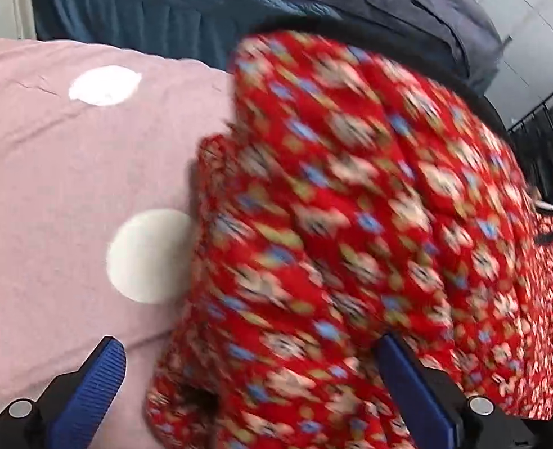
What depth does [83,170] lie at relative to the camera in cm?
24.0

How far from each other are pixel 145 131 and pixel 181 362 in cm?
20.0

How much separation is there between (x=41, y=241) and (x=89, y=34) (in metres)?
1.043

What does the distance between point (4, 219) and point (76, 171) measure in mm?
70

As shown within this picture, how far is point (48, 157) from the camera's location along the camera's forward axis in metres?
0.233

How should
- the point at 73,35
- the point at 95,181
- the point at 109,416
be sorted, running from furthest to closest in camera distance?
the point at 73,35 > the point at 95,181 > the point at 109,416

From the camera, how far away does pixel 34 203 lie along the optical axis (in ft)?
0.701

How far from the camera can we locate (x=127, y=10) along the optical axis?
81.1 cm

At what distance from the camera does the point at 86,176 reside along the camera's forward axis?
0.785 ft

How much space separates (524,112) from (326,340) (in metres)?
1.717

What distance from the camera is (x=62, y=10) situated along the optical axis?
2.677 feet

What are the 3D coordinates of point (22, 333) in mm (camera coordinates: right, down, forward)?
(-167, 71, 174)

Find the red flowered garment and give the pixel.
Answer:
[343, 266]

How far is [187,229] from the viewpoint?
0.833 feet

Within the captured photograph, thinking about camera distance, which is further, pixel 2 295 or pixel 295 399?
pixel 2 295

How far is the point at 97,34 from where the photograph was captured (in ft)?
2.920

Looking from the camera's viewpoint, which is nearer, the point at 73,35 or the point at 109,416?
the point at 109,416

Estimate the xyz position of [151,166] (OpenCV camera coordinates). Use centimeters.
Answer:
(-10.1, -4.8, 26.6)
